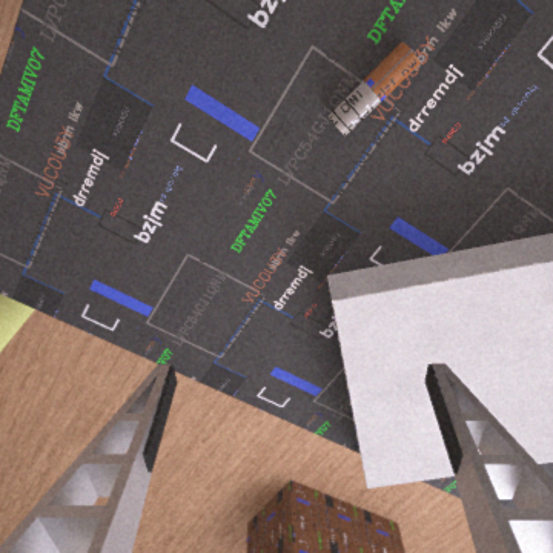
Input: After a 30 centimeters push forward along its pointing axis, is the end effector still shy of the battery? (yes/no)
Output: No.
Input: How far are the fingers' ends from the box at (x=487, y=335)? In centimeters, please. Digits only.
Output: 28.2
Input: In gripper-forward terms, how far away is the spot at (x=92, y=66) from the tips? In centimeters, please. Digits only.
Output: 22.9
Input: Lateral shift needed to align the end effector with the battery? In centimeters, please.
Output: right: 5.0
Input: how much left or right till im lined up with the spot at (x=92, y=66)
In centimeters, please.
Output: left: 13.7
